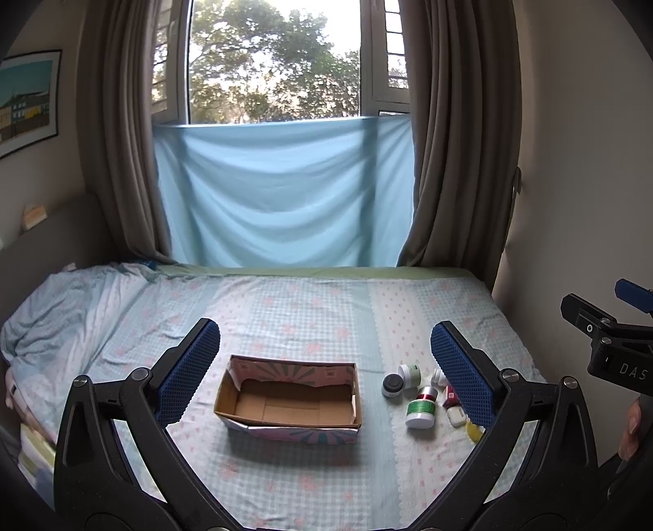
The cardboard box at (289,402) is it farther from camera than the cloth at (282,191)?
A) No
B) Yes
A

The surface at (207,200) is it farther from camera than the surface at (393,445)?
A) Yes
B) No
A

The surface at (384,238) is it farther from camera than the surface at (142,295)?
A) Yes
B) No
A

The surface at (303,191) is it farther from camera than the surface at (388,283)?
A) No
B) Yes
B

How far does the camera sit from the surface at (272,181)?
A) 0.369 m
B) 0.212 m
C) 1.115 m
D) 0.642 m
C

